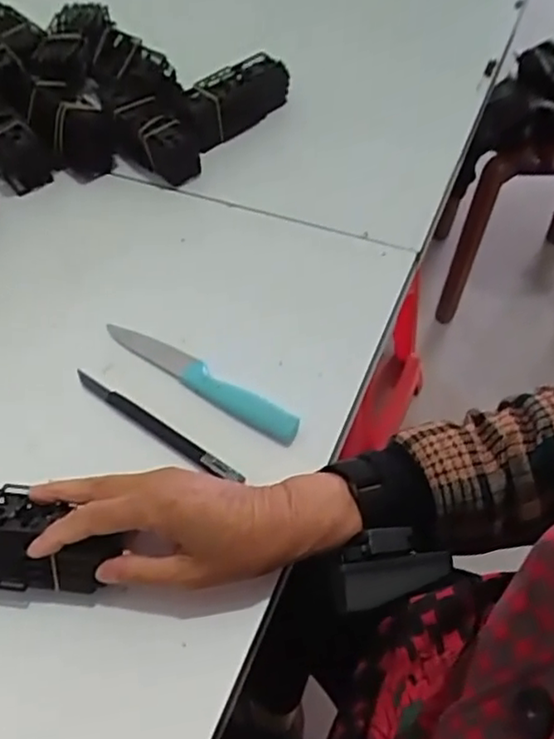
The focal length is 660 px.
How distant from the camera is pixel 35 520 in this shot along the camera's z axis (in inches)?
15.62

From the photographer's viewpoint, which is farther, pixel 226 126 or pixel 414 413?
pixel 414 413

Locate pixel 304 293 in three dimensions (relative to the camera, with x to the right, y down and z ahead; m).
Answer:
(0.032, -0.089, 0.776)

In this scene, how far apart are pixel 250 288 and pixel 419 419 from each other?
916 millimetres

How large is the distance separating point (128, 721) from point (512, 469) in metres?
0.35

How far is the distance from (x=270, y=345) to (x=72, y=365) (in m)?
0.32

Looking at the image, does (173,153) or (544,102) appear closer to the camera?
(173,153)

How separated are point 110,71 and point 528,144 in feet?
2.73

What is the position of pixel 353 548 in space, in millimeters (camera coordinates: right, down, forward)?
(45, 105, 385)

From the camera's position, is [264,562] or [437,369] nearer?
[264,562]

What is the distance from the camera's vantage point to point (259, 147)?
0.79 meters

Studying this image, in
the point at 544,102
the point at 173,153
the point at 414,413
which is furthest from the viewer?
the point at 414,413

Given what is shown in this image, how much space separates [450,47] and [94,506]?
1.00 metres

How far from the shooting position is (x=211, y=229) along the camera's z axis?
2.080 feet

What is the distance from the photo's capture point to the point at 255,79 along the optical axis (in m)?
0.69

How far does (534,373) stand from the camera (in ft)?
5.15

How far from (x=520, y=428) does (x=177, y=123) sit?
0.44m

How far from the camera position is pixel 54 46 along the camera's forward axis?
2.523ft

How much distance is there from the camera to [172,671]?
0.53 meters

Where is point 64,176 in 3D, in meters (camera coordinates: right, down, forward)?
(-0.212, -0.192, 0.669)

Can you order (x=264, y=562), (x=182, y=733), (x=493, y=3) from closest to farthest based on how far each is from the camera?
(x=264, y=562) → (x=182, y=733) → (x=493, y=3)

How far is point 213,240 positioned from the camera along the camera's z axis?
25.34 inches

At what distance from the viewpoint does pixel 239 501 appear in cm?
38.2
